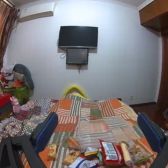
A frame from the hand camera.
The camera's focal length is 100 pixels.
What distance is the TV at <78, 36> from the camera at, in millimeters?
1608
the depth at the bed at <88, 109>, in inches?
33.1
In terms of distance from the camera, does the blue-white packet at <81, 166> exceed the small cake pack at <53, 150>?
no
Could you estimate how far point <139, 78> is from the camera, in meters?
1.897
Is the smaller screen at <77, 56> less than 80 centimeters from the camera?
no
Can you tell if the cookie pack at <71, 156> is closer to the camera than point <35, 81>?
yes
